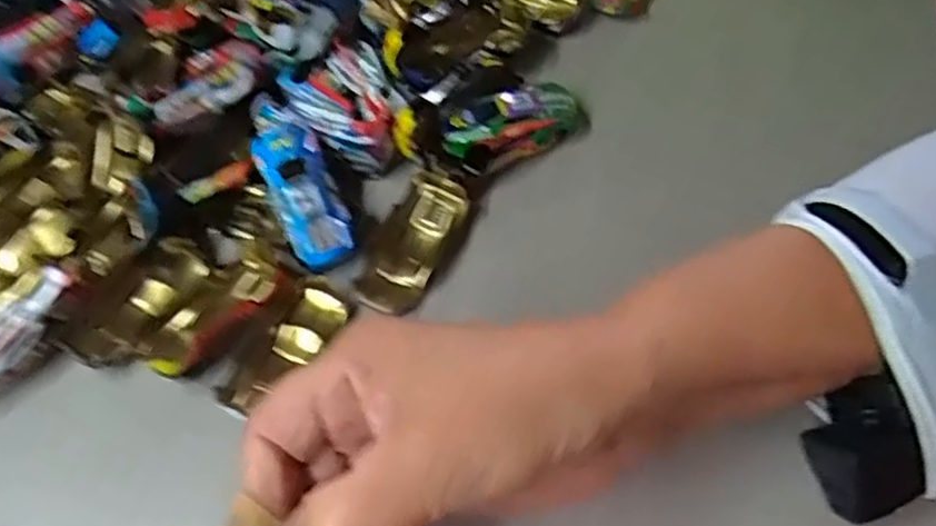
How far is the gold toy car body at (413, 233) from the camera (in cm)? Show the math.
Endpoints: (455, 178), (370, 308)
True span ≈ 6.7 cm
Apparent span = √((455 - 370)² + (308 - 178)²) = 155 px
Focal length ≈ 850 px
Depth = focal length · true span / apparent span = 850 · 6.7 / 155 = 36.7 cm
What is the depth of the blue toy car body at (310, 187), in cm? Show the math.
Endpoints: (271, 123), (337, 266)
True span ≈ 6.7 cm
Apparent span = √((337 - 271)² + (266 - 123)²) = 157 px
Depth = focal length · true span / apparent span = 850 · 6.7 / 157 = 36.3 cm
